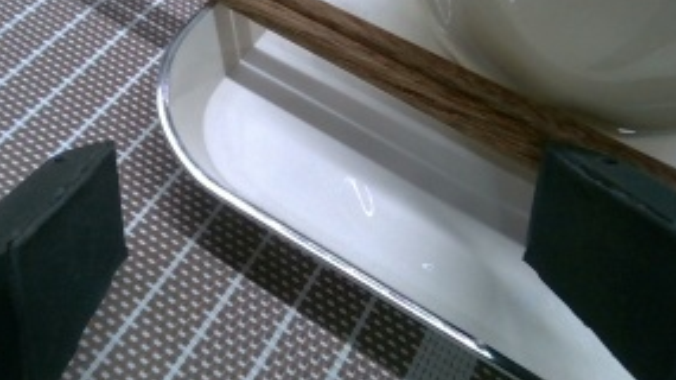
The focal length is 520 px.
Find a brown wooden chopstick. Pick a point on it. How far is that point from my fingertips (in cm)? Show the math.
Where the fingertips would meet: pixel (319, 169), depth ≈ 11.2 cm
Brown wooden chopstick: pixel (515, 124), depth ≈ 10.6 cm
Ahead = object depth − fingertip depth = 10.6 − 11.2 = -0.6 cm
Right of the fingertips ≈ 4.0 cm
Down from the fingertips ≈ -1.0 cm
Straight-line distance = √(ahead² + right² + down²) = √((-0.6)² + 4.0² + (-1.0)²) = 4.2 cm
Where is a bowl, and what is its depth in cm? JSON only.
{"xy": [606, 3], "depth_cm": 7.8}
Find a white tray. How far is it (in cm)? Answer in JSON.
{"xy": [359, 176], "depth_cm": 12.0}
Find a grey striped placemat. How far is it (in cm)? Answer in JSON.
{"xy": [236, 336], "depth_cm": 10.1}
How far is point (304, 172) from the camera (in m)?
0.119
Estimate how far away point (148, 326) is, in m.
0.101
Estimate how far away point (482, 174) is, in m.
0.123
